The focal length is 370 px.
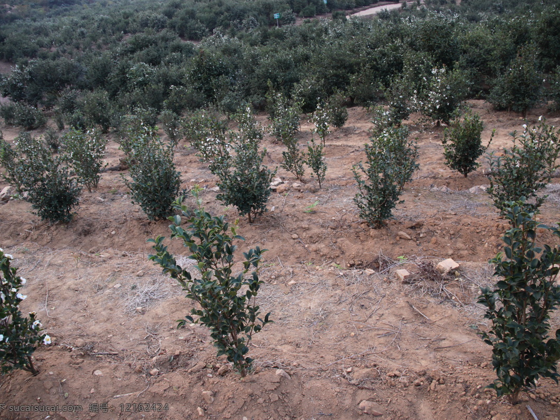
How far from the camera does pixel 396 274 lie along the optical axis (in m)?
4.03

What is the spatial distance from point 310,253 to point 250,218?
1168 mm

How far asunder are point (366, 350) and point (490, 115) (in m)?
9.63

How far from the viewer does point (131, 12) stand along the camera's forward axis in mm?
29919

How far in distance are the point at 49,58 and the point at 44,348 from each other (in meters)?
25.6

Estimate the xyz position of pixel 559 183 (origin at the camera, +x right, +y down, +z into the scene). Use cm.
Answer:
(451, -43, 611)

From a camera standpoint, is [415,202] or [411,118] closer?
[415,202]

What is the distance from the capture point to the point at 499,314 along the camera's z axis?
7.24 feet

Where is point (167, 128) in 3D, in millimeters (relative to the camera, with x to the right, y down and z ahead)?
(-3384, -2457, 11241)

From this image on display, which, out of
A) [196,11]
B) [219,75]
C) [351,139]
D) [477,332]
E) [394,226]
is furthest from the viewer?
[196,11]

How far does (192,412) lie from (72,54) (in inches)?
1071

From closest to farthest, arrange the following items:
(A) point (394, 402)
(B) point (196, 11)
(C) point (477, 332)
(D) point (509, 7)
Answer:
(A) point (394, 402), (C) point (477, 332), (D) point (509, 7), (B) point (196, 11)

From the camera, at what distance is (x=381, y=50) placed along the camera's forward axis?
46.4 feet

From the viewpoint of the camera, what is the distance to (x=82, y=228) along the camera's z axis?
19.1 feet

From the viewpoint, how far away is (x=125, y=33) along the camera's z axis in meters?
27.0

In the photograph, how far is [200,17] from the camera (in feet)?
88.6

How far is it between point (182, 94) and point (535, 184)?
12873mm

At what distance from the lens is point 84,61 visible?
71.0ft

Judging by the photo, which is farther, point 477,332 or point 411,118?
point 411,118

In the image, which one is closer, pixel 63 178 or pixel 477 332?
pixel 477 332

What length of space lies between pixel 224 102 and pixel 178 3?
22018 mm

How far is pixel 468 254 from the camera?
4.35 m

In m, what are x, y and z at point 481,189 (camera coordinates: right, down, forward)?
(3.23, -0.33, 6.06)
